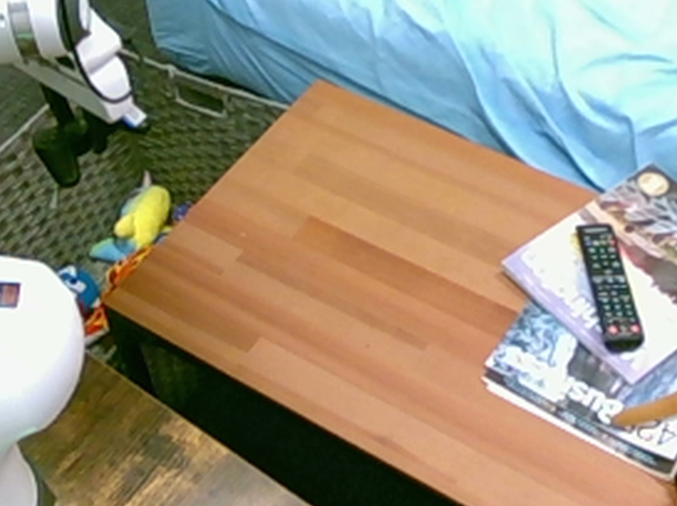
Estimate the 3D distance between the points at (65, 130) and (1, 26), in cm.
31.8
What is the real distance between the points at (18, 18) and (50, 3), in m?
0.036
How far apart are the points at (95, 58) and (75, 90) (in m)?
0.081
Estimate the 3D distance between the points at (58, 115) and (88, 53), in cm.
18.8
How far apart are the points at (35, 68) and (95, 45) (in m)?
0.133
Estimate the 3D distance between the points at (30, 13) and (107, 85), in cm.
16.4
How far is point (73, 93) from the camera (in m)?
1.240
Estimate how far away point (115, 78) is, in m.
1.199
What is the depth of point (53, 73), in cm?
124.2
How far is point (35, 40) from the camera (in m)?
1.059
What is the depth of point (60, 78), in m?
1.238
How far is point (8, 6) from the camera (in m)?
1.043
